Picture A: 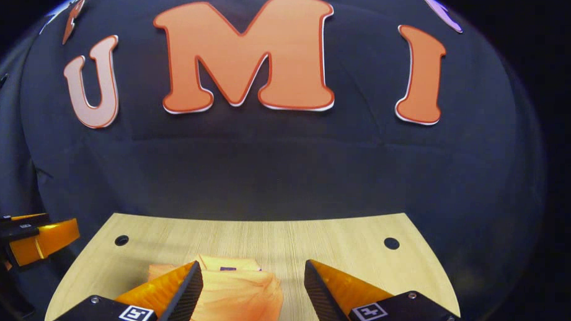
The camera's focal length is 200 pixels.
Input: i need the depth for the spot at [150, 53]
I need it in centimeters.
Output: 29.3 centimeters from the camera.
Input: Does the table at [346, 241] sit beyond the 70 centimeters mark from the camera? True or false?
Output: False
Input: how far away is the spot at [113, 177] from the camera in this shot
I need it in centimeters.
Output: Looks like 43.5 centimeters.
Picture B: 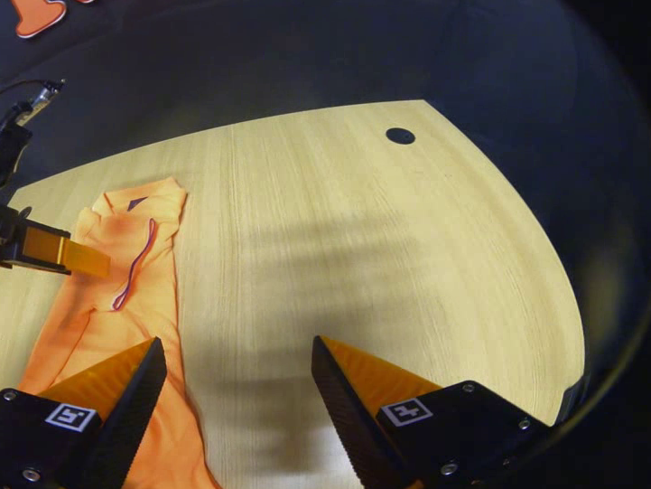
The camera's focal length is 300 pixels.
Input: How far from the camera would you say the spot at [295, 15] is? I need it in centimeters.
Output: Estimated at 32.4 centimeters.
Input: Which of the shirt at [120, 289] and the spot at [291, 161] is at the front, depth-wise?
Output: Looks like the shirt at [120, 289].
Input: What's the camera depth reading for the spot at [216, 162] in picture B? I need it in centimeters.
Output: Maybe 45.0 centimeters.
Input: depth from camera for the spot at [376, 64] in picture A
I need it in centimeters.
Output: Maybe 34.8 centimeters.
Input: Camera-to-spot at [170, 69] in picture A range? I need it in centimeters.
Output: Estimated at 32.1 centimeters.
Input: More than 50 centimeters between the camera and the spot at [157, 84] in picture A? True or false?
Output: False
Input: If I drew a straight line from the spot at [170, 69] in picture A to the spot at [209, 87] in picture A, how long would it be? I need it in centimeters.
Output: Roughly 9.8 centimeters.
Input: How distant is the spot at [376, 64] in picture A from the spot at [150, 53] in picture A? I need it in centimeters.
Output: I'd say 47.2 centimeters.
